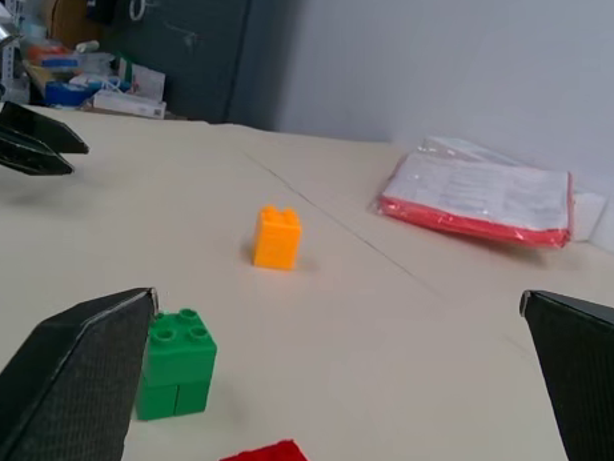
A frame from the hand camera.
[request] What's the depth of the spot at (87, 340) in this frame? No need to be exact. Don't use digits.
[reply] Seven centimetres
[request] Checking: how far is the spot at (458, 192) from the spot at (566, 380)? No need to be exact. Don't use digits.
[reply] Fifty-seven centimetres
[request] More than 18 centimetres between the camera and the spot at (97, 313)?
[reply] No
[request] Which object, the spot at (458, 192) or the spot at (200, 417), has more distance to the camera?
[reply] The spot at (458, 192)
[request] How far from the camera would you say the spot at (566, 380) is? No need to be exact. Don't use digits.
[reply] Eight centimetres
[request] the spot at (220, 417) or the spot at (381, 231) nearer to camera
[reply] The spot at (220, 417)
[request] In three-dimensional space, how far apart are the spot at (220, 417) and the spot at (87, 340)? No need to be exact. Don't use digits.
[reply] Nineteen centimetres
[request] what is distance between the spot at (97, 313) and the spot at (381, 231)
No need to be exact. Don't use digits.
[reply] Forty-eight centimetres
